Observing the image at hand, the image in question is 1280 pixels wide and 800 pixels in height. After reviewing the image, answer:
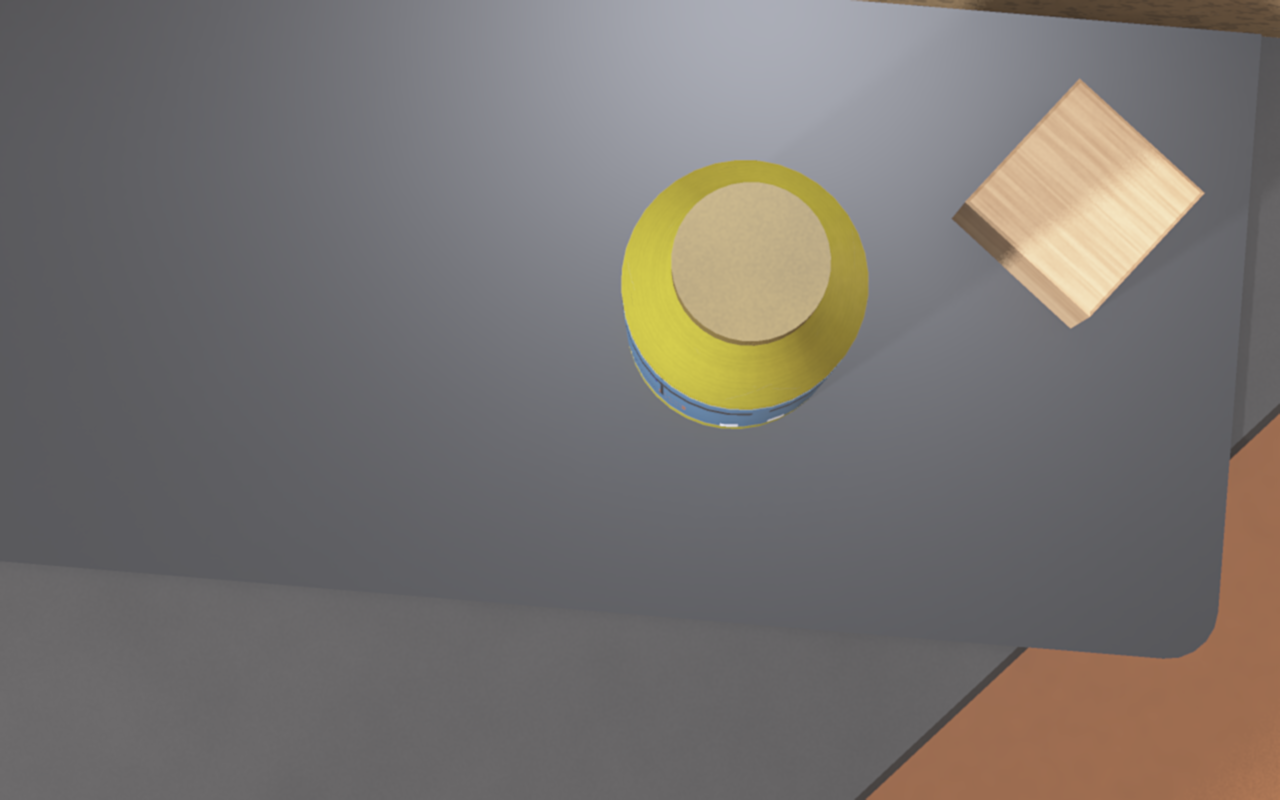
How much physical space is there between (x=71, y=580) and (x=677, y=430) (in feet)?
0.48

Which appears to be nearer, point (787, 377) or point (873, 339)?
point (787, 377)

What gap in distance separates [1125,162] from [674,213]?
133 millimetres

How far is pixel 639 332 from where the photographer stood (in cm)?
68.8

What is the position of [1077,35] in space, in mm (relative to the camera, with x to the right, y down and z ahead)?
(102, -85, 802)

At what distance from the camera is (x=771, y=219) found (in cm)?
64.5

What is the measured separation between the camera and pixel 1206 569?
0.80 meters

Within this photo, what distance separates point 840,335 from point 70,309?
208 millimetres

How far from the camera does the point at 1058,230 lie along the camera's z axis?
29.98 inches

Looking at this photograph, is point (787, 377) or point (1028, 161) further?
point (1028, 161)

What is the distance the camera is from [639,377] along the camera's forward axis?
798 mm

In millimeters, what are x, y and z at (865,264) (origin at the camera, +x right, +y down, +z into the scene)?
(45, -27, 691)

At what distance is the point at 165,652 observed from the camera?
0.80 m

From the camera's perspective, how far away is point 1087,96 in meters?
0.76

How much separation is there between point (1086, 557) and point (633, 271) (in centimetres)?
16.4

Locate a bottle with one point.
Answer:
(742, 292)

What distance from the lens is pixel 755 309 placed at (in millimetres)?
644
